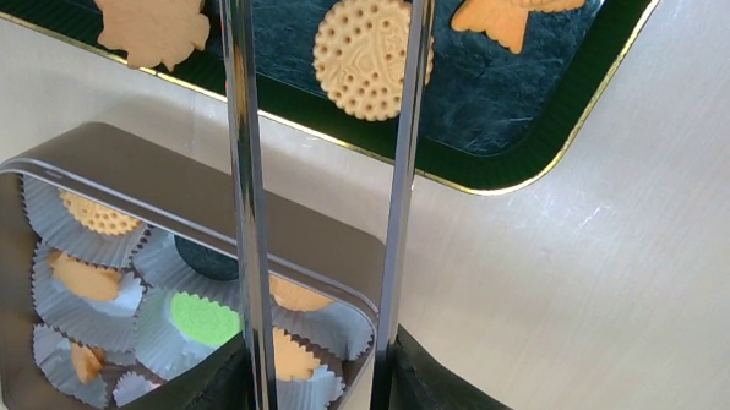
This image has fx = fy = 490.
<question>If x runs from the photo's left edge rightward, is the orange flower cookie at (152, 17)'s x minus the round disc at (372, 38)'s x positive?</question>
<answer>No</answer>
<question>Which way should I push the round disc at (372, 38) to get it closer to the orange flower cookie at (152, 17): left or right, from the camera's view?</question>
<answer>Left</answer>
